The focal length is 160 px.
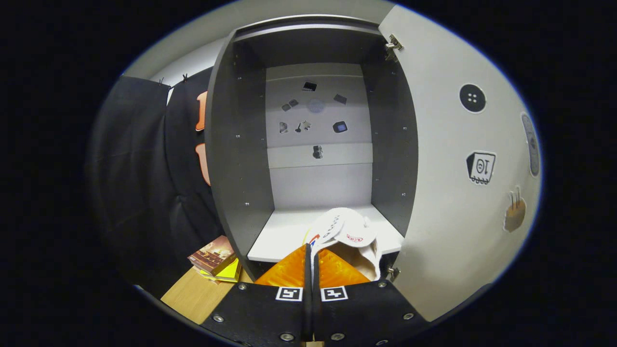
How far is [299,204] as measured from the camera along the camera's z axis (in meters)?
0.535

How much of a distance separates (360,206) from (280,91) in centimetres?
53.0

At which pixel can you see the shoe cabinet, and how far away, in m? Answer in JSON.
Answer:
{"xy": [283, 233], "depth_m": 0.365}

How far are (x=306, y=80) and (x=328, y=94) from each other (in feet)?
0.327

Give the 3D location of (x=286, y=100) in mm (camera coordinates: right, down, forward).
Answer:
(-88, -304, 461)

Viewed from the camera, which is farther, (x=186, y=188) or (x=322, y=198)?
(x=186, y=188)

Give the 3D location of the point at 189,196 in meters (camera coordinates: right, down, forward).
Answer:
(-0.743, 0.114, 0.731)

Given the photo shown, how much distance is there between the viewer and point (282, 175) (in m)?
0.512

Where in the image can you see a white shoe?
[347,236]

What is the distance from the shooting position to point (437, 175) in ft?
0.554

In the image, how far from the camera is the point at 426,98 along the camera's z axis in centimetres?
15.4

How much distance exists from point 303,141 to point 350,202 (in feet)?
0.935

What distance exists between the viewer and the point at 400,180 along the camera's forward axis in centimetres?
31.3

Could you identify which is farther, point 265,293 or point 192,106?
point 192,106

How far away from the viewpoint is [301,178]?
0.515 metres

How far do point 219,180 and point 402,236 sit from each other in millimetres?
386

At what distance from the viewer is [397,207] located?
0.329m

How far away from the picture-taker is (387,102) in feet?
1.033

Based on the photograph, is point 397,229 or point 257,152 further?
point 257,152
